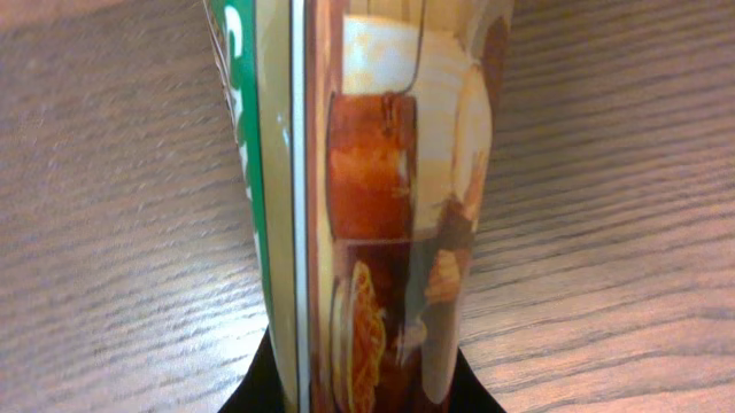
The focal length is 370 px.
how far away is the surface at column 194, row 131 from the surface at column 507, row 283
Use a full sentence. The straight-line distance between the surface at column 507, row 283 and the surface at column 194, row 131 is 10.8 cm.
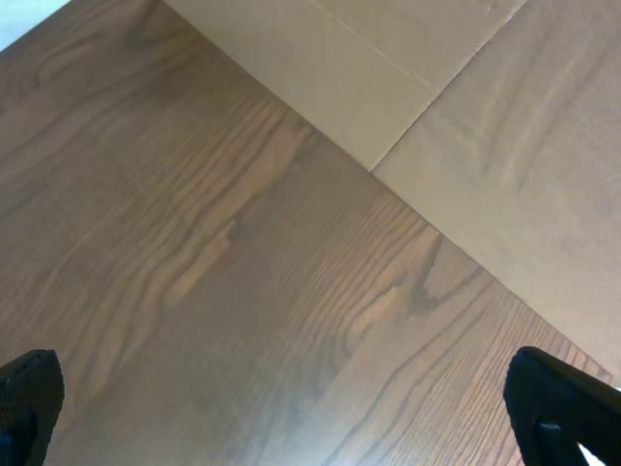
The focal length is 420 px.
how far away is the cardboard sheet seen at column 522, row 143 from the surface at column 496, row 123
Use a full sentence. The straight-line distance between the surface at column 496, row 123 and the cardboard sheet seen at column 522, row 143 is 2.5 cm.
